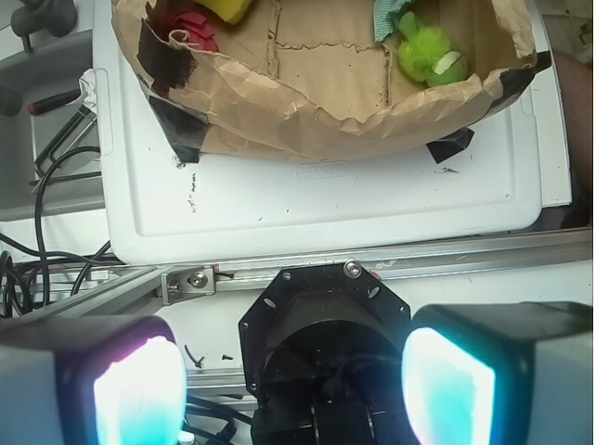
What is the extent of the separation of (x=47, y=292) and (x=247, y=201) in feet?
0.878

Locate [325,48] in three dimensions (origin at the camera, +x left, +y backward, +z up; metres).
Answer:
(-0.041, -0.283, 0.168)

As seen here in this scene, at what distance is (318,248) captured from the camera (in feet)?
0.994

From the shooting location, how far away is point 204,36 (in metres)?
0.242

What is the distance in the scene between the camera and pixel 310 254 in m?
0.306

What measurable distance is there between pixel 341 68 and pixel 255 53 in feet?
0.267

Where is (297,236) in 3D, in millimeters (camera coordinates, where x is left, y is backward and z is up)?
(-15, -304, -10)

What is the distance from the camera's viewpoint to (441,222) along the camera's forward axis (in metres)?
0.294

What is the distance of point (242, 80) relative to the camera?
159 millimetres

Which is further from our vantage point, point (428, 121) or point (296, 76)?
point (296, 76)

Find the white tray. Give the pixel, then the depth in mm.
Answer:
(306, 204), 303 mm

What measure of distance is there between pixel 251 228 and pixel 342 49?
19.3 centimetres

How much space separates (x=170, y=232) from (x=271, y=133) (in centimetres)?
17.9

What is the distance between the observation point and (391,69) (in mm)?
275

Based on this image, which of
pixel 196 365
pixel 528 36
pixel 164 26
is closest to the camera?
pixel 528 36

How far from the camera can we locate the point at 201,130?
240mm

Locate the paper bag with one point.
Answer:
(324, 110)

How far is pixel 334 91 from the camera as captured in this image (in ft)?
0.928

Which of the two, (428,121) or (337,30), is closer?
(428,121)
